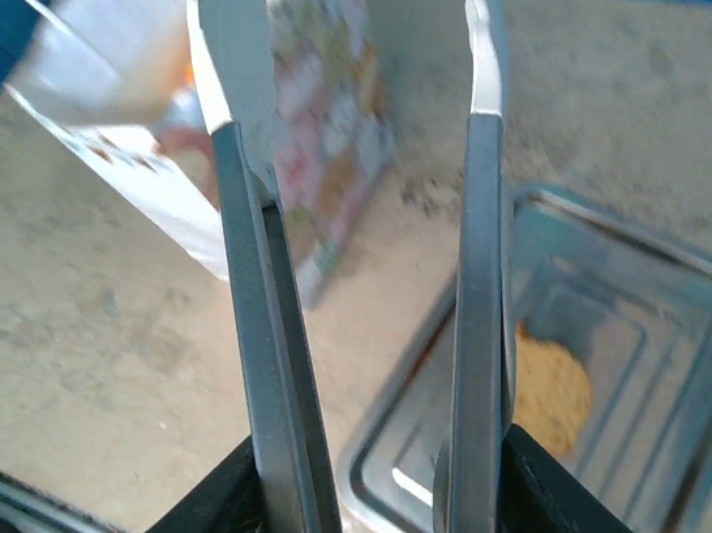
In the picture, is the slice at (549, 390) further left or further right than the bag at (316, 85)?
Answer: right
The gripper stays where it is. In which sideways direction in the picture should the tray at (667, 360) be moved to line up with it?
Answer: left
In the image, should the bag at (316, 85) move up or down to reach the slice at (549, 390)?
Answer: down
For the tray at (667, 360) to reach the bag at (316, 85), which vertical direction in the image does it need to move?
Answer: up
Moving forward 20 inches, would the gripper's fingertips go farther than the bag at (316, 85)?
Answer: yes
